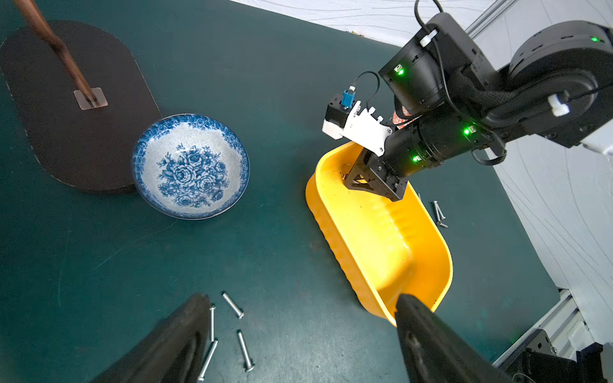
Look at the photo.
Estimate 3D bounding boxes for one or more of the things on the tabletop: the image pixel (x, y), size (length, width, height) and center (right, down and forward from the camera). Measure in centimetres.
- blue floral bowl: [188, 166]; [11.1, 11.0, 5.2]; [-13.2, -2.1, 25.6] cm

